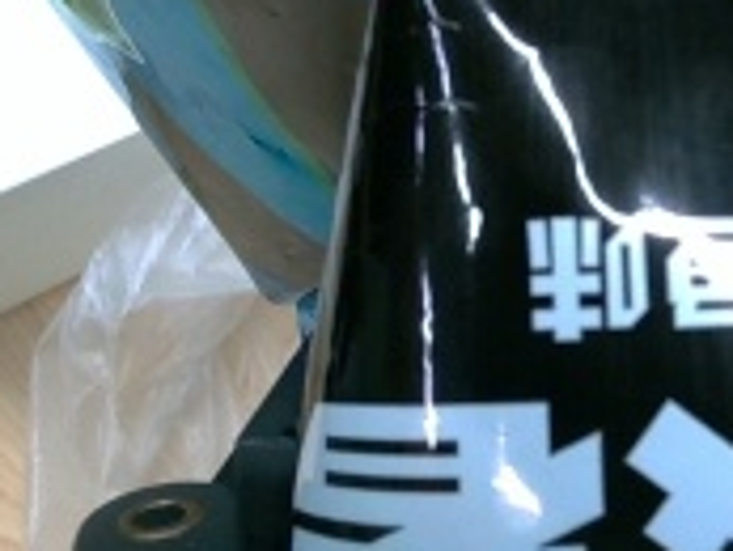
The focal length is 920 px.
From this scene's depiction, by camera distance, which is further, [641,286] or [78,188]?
[78,188]

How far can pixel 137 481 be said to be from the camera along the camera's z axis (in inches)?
11.91

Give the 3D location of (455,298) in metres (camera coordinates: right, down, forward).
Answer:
(0.006, 0.002, 0.062)

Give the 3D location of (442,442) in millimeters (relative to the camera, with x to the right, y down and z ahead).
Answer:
(5, 11, 61)

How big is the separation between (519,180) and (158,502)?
0.135ft

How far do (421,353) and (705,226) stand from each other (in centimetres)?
2.1

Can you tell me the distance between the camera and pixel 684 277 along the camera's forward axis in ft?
0.191

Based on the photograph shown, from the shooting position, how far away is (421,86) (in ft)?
0.208

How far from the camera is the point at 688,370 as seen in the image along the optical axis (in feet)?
0.189

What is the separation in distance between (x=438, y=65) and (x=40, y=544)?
0.754 feet

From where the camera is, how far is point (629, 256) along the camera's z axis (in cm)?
5.9

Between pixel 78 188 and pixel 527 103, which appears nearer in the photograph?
pixel 527 103

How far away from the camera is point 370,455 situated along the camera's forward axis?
0.064 metres

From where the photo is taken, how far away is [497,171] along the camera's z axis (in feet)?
0.202

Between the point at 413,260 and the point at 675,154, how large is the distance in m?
0.019

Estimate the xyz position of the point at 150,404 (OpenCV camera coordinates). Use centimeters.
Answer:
(-6.6, 4.1, 31.2)

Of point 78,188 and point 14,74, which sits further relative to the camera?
point 14,74

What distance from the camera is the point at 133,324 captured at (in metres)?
0.269

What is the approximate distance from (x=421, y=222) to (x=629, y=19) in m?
0.020

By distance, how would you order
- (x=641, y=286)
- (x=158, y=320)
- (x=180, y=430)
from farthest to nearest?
(x=180, y=430)
(x=158, y=320)
(x=641, y=286)

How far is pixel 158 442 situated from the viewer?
1.017 feet

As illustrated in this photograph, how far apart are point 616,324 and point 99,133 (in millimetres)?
234

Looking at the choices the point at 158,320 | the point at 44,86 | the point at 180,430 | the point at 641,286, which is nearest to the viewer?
the point at 641,286
